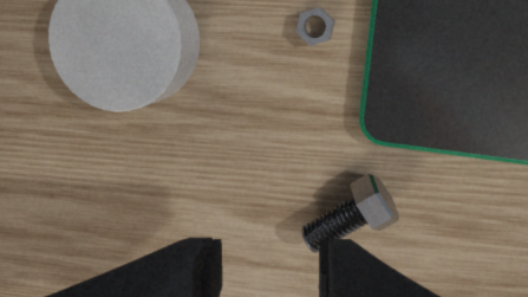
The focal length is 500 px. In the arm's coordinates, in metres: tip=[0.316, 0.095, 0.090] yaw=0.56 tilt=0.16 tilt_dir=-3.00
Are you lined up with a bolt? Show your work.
Bolt: at (353, 213)
Going straight down, the gripper lands at: (315, 167)
Error right in the picture ≈ 0.017 m
Error up in the picture ≈ -0.013 m
Picture right, in the arm's axes = (cos(yaw), sin(yaw)) = (cos(0.56), sin(0.56)) = (0.847, 0.531)
Picture up, in the arm's axes = (-sin(yaw), cos(yaw)) = (-0.531, 0.847)
Move = error right × picture right + error up × picture up = 0.017 × (0.847, 0.531) + (-0.013) × (-0.531, 0.847) = (0.021, -0.002) m
New position = tip + move = (0.316, 0.095) + (0.021, -0.002) = (0.337, 0.093) m
Length of the move = √(0.021² + (-0.002)²) = 0.021 m
Lined up (within 0.02 m)? 0.021 ≥ 0.02, so no
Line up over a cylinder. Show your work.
Cylinder: at (123, 39)
Going straight down, the gripper lands at: (315, 167)
Error right in the picture ≈ -0.069 m
Error up in the picture ≈ 0.052 m
Picture right, in the arm's axes = (cos(yaw), sin(yaw)) = (cos(0.56), sin(0.56)) = (0.847, 0.531)
Picture up, in the arm's axes = (-sin(yaw), cos(yaw)) = (-0.531, 0.847)
Move = error right × picture right + error up × picture up = -0.069 × (0.847, 0.531) + 0.052 × (-0.531, 0.847) = (-0.086, 0.007) m
New position = tip + move = (0.316, 0.095) + (-0.086, 0.007) = (0.230, 0.102) m
Length of the move = √((-0.086)² + 0.007²) = 0.086 m
Already lined up (within 0.02 m)? 0.086 ≥ 0.02, so no
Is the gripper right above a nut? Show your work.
Nut: at (304, 31)
Going straight down, the gripper lands at: (315, 167)
Error right in the picture ≈ -0.003 m
Error up in the picture ≈ 0.055 m
Picture right, in the arm's axes = (cos(yaw), sin(yaw)) = (cos(0.56), sin(0.56)) = (0.847, 0.531)
Picture up, in the arm's axes = (-sin(yaw), cos(yaw)) = (-0.531, 0.847)
Move = error right × picture right + error up × picture up = -0.003 × (0.847, 0.531) + 0.055 × (-0.531, 0.847) = (-0.032, 0.045) m
New position = tip + move = (0.316, 0.095) + (-0.032, 0.045) = (0.284, 0.140) m
Length of the move = √((-0.032)² + 0.045²) = 0.055 m
Lined up (within 0.02 m)? 0.055 ≥ 0.02, so no
